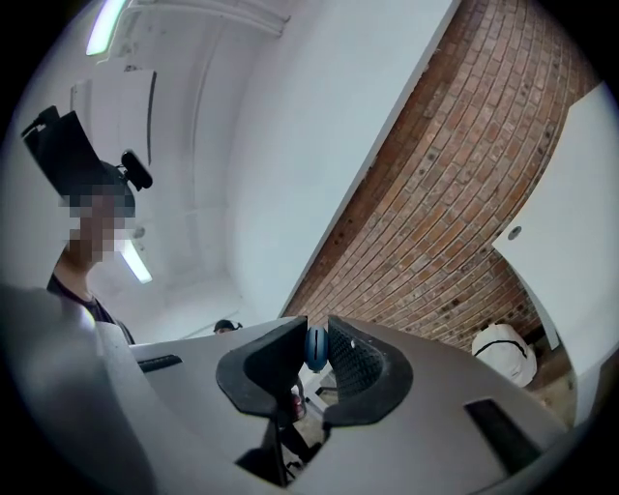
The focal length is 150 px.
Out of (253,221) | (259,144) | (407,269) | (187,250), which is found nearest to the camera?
(407,269)

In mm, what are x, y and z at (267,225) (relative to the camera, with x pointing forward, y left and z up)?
(1263, 427, 180)

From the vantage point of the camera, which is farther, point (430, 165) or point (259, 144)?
point (259, 144)

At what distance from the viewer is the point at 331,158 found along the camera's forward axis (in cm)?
69.3

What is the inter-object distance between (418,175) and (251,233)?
4.991 feet

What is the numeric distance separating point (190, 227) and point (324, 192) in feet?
7.240

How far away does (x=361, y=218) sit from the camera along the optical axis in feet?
2.714

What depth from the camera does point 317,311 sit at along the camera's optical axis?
1.361m

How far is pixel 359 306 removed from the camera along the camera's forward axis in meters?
1.006

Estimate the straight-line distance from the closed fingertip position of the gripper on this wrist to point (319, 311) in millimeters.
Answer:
1360

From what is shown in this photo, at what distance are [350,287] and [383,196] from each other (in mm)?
646

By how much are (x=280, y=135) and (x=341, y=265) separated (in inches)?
40.10

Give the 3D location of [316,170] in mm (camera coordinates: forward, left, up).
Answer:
(771, -7, 424)

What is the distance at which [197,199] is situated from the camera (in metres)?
1.631

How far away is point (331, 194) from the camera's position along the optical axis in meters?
0.759

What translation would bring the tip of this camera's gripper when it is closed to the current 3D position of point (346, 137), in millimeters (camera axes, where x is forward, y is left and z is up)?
(498, -157, 574)

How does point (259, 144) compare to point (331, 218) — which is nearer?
point (331, 218)

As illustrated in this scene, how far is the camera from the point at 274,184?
105.0 centimetres

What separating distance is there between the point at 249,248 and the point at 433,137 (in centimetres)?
189.5

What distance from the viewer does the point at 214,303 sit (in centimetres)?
258.0

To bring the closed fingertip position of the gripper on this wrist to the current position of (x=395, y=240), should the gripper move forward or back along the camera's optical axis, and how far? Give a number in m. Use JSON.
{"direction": "forward", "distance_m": 0.623}

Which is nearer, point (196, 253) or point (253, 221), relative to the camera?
point (253, 221)

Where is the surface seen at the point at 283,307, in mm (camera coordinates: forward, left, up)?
(1578, 359, -708)

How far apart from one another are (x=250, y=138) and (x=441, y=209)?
5.033 ft

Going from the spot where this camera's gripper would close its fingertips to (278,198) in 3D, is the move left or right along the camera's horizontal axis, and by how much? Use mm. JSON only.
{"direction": "left", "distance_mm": 276}

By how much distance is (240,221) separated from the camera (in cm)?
166.2

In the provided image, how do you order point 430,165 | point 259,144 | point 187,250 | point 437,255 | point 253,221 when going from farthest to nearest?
point 187,250, point 253,221, point 259,144, point 437,255, point 430,165
